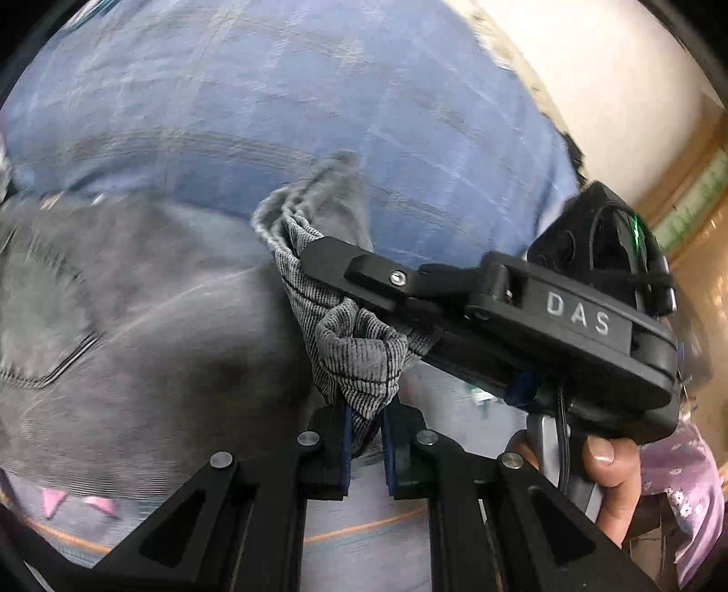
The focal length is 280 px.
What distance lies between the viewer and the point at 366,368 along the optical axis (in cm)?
9.8

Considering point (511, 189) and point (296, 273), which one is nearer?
point (296, 273)

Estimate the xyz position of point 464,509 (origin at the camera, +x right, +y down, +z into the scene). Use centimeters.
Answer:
(2.4, 4.6, 5.0)

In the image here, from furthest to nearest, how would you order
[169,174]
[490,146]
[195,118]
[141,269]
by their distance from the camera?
[490,146] > [169,174] > [195,118] > [141,269]

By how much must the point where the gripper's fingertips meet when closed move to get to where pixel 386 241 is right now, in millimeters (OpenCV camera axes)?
(40, -151, 320)

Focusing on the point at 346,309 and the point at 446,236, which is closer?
the point at 346,309

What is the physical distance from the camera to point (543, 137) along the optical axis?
42.1 centimetres

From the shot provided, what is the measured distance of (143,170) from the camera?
22.5 centimetres

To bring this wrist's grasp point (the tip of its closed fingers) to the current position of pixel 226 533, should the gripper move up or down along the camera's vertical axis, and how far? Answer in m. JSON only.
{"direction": "down", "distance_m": 0.020}

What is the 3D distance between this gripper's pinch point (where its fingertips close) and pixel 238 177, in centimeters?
30.5

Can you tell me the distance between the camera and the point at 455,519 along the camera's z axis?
0.155 feet

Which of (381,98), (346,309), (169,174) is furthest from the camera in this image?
(381,98)

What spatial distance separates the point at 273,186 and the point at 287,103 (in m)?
0.111

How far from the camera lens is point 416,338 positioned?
0.375 feet

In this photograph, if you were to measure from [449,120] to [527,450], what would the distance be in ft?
1.444

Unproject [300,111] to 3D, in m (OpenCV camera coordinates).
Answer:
(-0.075, -0.241, 0.268)

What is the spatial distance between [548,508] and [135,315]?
0.225 meters

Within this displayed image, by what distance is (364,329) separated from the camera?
0.109 meters

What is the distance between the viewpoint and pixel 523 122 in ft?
1.272

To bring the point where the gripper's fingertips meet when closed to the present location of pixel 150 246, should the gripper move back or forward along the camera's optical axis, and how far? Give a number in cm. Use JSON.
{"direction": "forward", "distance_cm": 5.0}

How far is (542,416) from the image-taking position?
0.100 metres

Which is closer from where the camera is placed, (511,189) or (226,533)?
(226,533)

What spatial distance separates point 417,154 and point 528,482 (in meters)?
0.420

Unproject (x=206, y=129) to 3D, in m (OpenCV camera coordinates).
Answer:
(-0.179, -0.210, 0.233)

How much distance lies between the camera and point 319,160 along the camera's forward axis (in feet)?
1.047

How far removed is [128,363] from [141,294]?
0.055m

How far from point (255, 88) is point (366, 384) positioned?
1.094 feet
